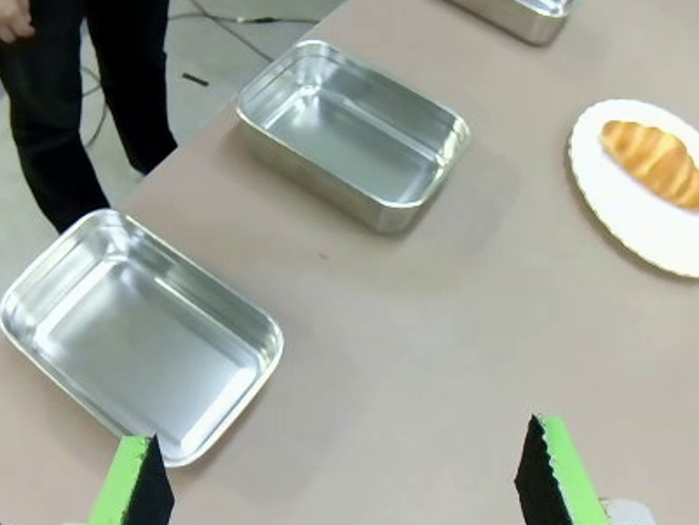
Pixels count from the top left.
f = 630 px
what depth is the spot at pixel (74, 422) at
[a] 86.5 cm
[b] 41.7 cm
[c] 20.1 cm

b

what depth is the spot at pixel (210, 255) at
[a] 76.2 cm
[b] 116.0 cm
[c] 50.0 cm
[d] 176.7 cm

c

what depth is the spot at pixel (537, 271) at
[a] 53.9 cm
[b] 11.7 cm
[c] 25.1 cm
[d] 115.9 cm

a

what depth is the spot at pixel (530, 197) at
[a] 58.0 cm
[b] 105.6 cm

a

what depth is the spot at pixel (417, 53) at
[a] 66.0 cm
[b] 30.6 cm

a

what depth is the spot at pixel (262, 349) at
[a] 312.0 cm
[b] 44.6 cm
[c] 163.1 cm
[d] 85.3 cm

b

